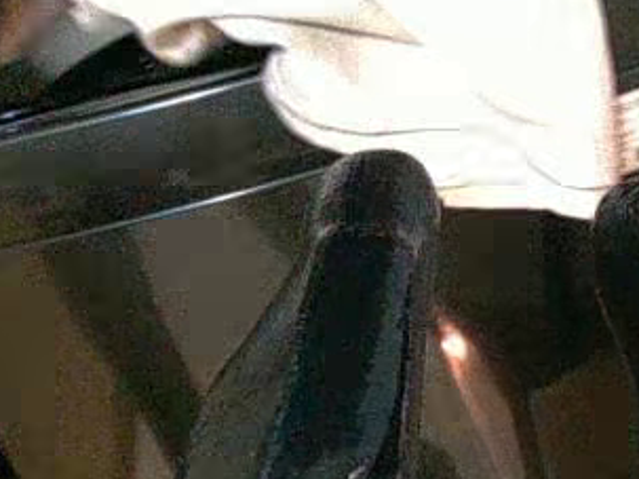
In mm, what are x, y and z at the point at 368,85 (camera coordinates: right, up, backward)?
(19, 61, -336)

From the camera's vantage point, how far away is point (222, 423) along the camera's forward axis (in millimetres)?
68

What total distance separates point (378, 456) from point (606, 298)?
4.4 centimetres

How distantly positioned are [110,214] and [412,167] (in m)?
0.315

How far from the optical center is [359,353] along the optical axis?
6.7 centimetres

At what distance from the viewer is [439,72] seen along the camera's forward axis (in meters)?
0.326

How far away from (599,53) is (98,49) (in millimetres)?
211

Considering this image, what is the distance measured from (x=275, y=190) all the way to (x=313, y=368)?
326mm

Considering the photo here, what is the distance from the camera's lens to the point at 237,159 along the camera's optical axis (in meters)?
0.379

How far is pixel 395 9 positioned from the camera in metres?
0.319

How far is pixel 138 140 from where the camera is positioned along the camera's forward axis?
37.2 centimetres

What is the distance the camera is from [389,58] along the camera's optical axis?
1.080 ft

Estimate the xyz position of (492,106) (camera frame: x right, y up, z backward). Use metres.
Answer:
(0.067, 0.052, -0.327)

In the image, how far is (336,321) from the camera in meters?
0.070

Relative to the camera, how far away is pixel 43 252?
1.349 feet

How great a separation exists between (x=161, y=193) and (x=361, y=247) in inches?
12.59

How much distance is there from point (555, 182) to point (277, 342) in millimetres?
297

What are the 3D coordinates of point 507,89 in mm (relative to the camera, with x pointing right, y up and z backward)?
(72, 58, -320)
